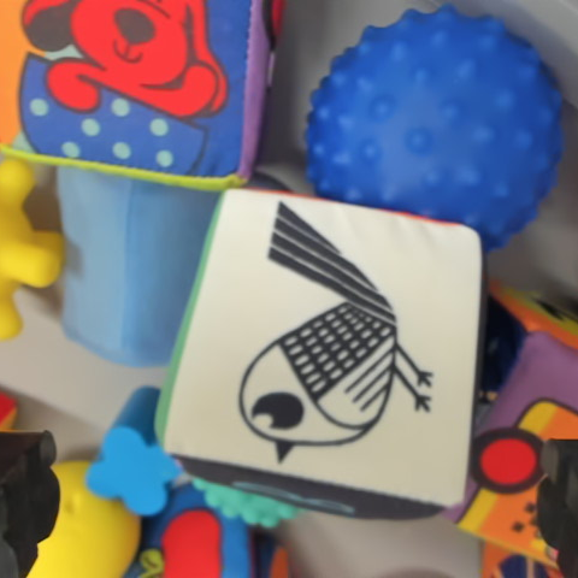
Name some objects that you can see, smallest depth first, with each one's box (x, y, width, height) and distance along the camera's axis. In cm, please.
- white bird print cube: [157, 190, 327, 329]; 16.2 cm
- blue plastic toy: [307, 6, 255, 244]; 18.0 cm
- light blue fabric block: [58, 169, 160, 198]; 22.7 cm
- blue plastic toy: [87, 387, 95, 130]; 26.3 cm
- yellow ball: [29, 461, 112, 117]; 26.4 cm

